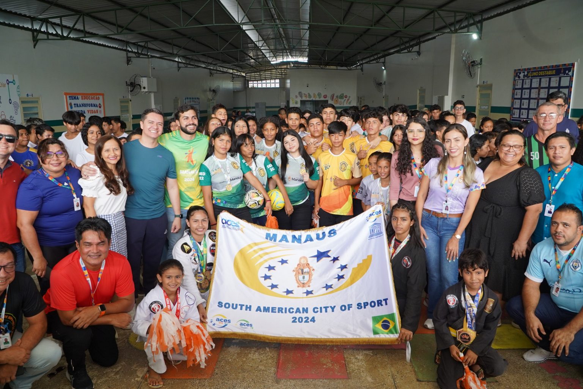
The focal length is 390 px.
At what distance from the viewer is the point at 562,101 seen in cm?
421

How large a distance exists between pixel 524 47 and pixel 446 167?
7.53 m

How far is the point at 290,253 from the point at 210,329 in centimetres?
77

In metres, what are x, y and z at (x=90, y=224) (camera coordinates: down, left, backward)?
(0.19, 1.28, -2.48)

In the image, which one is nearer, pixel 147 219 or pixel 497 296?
pixel 497 296

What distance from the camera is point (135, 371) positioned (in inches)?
103

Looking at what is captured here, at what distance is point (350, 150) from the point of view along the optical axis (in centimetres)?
447

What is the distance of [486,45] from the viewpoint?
1008 cm

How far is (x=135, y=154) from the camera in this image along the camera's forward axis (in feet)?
10.5

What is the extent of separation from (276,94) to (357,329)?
30.7 m

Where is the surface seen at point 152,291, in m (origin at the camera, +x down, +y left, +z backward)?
(0.66, 0.94, -2.64)

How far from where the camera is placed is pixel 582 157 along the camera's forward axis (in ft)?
11.4

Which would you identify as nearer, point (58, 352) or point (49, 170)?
point (58, 352)

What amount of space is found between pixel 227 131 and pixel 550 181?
2.63 meters

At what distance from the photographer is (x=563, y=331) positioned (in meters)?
2.46

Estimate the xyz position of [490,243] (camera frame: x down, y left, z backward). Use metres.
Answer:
(0.37, -1.50, -2.94)

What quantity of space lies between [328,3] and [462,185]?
922cm

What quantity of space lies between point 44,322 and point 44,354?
0.62 ft

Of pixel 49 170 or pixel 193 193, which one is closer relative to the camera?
pixel 49 170

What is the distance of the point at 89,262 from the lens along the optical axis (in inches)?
99.3

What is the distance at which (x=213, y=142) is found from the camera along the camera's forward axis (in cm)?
351

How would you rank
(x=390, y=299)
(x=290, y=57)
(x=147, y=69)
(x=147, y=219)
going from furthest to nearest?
(x=290, y=57)
(x=147, y=69)
(x=147, y=219)
(x=390, y=299)

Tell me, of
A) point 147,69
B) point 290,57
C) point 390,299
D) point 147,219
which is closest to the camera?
point 390,299
